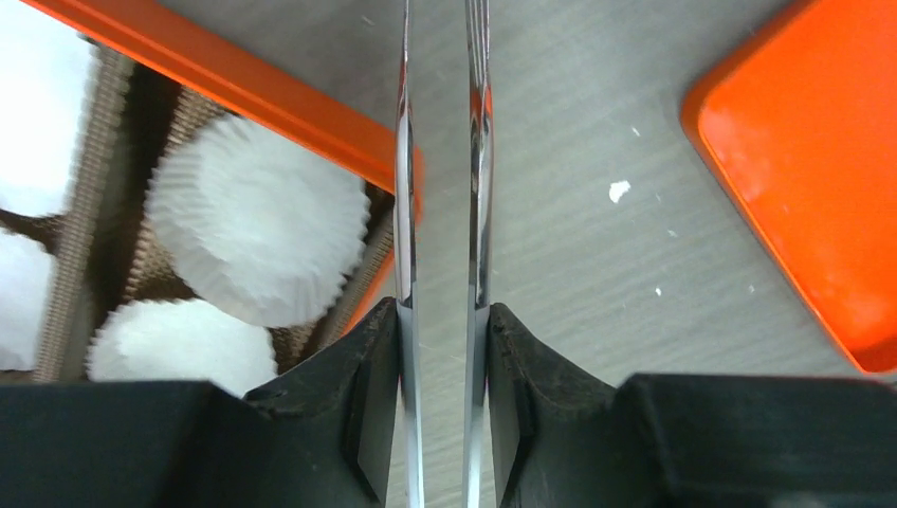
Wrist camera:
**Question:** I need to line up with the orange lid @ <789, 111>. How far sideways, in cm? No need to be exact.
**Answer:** Lining my fingers up with the orange lid @ <789, 111> takes a sideways move of 15 centimeters to the right.

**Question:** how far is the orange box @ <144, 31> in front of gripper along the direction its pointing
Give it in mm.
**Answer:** In the pointing direction, the distance still to close between the jaws and the orange box @ <144, 31> is 61 millimeters.

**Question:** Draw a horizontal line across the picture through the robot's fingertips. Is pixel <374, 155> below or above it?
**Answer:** In the picture, pixel <374, 155> is above the robot's fingertips.

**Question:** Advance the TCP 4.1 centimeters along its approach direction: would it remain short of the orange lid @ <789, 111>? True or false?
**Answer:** true

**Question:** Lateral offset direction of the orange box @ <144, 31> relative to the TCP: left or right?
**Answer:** From the hand's current position, the orange box @ <144, 31> is to the left.

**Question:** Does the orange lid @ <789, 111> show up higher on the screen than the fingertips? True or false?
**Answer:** True.

